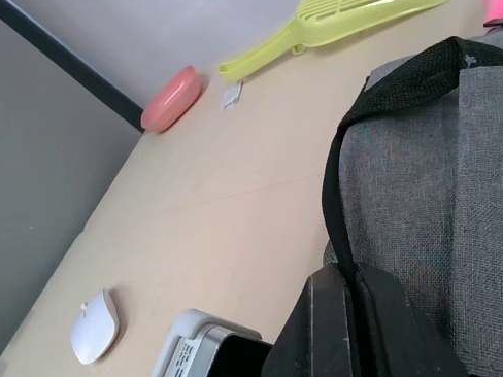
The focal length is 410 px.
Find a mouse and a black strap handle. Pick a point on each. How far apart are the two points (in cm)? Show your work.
Mouse: pixel (94, 334), depth ≈ 42.9 cm
Black strap handle: pixel (428, 76), depth ≈ 13.8 cm
Difference across the image ≈ 31.3 cm
Depth difference = 42.9 - 13.8 = 29.1 cm
Straight-line distance = sqrt(difference across the image^2 + depth difference^2) = sqrt(31.3^2 + 29.1^2) = 42.7 cm
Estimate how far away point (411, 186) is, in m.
0.12
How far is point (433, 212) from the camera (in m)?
0.11
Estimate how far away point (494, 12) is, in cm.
30.7
